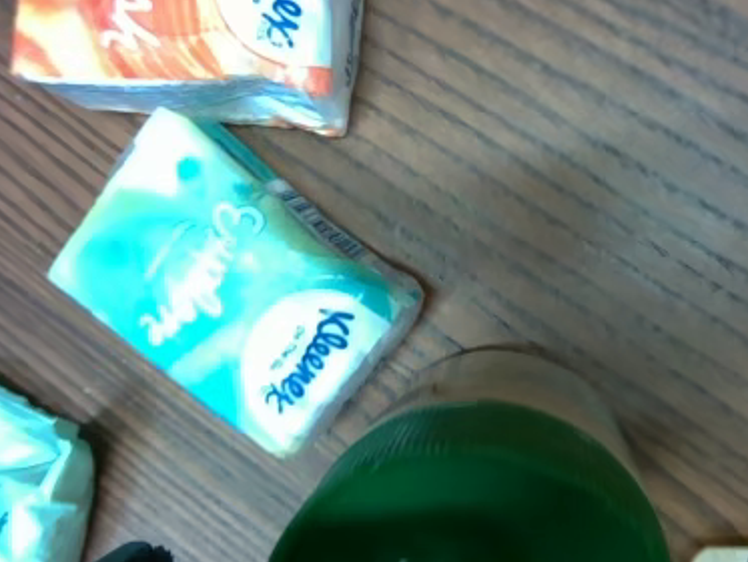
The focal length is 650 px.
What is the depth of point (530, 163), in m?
0.166
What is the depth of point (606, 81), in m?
0.161
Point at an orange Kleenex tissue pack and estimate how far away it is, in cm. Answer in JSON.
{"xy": [229, 53], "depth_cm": 13.9}
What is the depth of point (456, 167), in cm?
16.8
